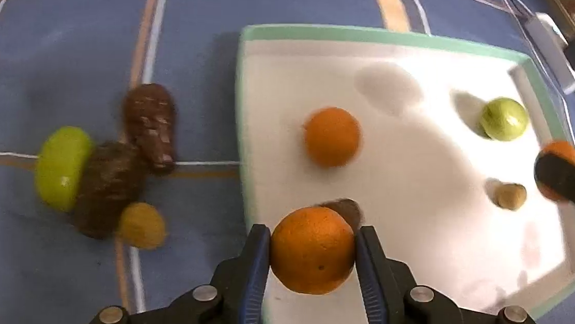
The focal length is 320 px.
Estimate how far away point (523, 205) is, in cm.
22.8
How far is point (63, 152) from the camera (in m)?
0.139
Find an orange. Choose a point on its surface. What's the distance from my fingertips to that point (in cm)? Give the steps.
Where the fingertips would meet: at (307, 231), depth ≈ 13.1 cm
Orange: at (313, 259), depth ≈ 11.1 cm
Forward = object depth - fingertip depth = 11.1 - 13.1 = -2.0 cm
Right of the fingertips ≈ 0.2 cm
Down from the fingertips ≈ 0.6 cm
Straight-line distance = √(forward² + right² + down²) = √((-2.0)² + 0.2² + 0.6²) = 2.1 cm
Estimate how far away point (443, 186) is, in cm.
21.6
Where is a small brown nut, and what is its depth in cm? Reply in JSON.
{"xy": [510, 196], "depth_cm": 20.9}
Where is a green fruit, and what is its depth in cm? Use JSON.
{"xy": [503, 119], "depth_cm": 21.8}
